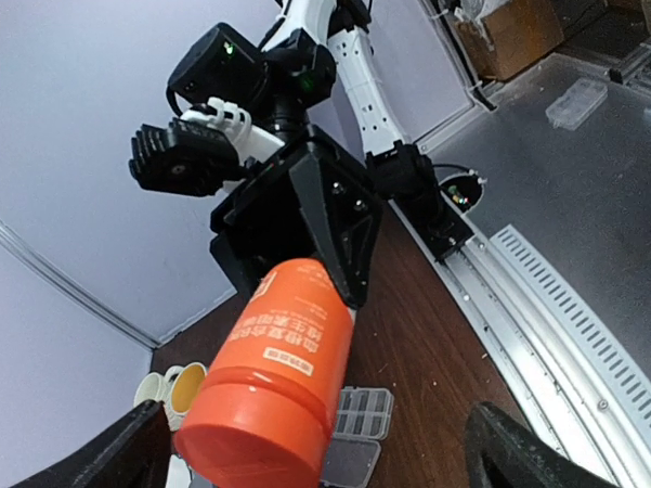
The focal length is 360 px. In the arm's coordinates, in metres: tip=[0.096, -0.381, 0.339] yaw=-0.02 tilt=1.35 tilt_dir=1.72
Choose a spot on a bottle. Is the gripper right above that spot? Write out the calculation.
Bottle: at (257, 428)
Where the gripper would land: below the picture
Error right in the picture ≈ -0.015 m
Error up in the picture ≈ 0.000 m
Picture right, in the arm's axes = (cos(yaw), sin(yaw)) = (cos(-0.02), sin(-0.02)) = (1.000, -0.020)
Picture up, in the arm's axes = (-sin(yaw), cos(yaw)) = (0.020, 1.000)
Move = error right · picture right + error up · picture up = -0.015 · (1.000, -0.020) + 0.000 · (0.020, 1.000) = (-0.015, 0.000) m
New position = tip + move = (0.096, -0.381) + (-0.015, 0.000) = (0.081, -0.381) m
Length of the move = √((-0.015)² + 0.000²) = 0.015 m
Lined up (within 0.02 m)? 0.015 < 0.02, so yes
